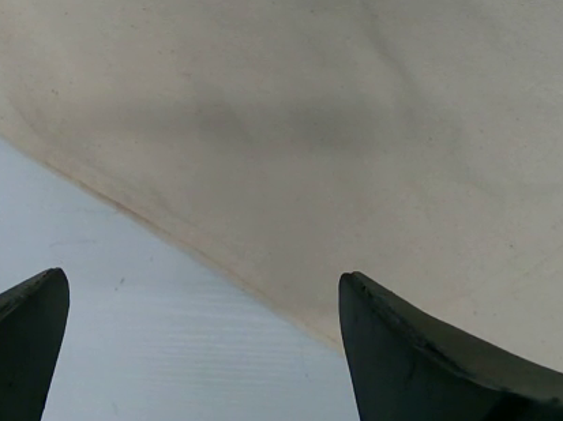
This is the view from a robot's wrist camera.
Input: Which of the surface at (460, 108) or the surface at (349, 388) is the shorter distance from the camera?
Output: The surface at (460, 108), I think.
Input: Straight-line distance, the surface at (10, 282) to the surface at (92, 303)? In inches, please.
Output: Straight line: 1.8 inches.
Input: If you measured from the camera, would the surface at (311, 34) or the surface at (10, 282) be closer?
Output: The surface at (311, 34) is nearer.
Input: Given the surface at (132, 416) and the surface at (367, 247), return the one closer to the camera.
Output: The surface at (367, 247) is the nearer one.
